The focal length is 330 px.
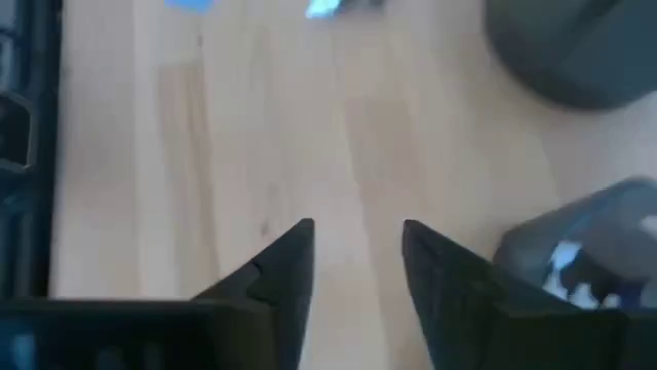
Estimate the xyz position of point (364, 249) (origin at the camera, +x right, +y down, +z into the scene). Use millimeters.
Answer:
(23, 41, 211)

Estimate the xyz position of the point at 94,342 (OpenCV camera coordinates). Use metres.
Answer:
(-0.026, 0.018, 0.037)

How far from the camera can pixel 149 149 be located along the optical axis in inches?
8.52

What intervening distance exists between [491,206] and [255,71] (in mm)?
188

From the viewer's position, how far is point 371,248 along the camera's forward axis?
212 mm

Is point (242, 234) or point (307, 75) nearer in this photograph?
point (242, 234)

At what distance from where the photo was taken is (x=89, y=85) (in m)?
0.225

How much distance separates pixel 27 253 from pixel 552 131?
1.160ft

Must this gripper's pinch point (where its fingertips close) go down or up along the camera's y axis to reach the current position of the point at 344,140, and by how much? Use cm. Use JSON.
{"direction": "up", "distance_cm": 4.8}

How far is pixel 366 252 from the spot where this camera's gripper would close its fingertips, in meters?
0.105

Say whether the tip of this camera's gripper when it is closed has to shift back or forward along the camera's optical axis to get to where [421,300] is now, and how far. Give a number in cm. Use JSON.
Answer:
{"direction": "back", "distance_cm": 2.0}

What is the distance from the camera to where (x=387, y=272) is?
209 mm

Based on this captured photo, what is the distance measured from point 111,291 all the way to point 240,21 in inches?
7.88

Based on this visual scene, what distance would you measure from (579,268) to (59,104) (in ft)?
1.181

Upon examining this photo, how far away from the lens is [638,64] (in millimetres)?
237

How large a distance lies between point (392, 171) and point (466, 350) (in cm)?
16.8

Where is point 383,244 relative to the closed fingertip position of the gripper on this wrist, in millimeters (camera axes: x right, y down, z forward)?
(25, 20, 104)

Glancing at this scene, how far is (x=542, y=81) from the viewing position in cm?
24.1

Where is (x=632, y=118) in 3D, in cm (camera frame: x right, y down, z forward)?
(23.5, -5.0, 25.6)

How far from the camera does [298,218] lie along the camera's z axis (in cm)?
21.3

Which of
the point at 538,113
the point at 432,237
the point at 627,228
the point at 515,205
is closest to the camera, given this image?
the point at 432,237

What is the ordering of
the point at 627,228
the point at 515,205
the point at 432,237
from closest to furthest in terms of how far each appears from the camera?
the point at 432,237 < the point at 627,228 < the point at 515,205

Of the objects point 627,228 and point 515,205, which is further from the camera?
point 515,205

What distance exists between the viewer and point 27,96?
0.211 meters

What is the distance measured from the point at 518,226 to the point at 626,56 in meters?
0.150

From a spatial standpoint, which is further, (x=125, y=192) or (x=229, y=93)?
(x=229, y=93)

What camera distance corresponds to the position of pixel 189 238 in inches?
8.01
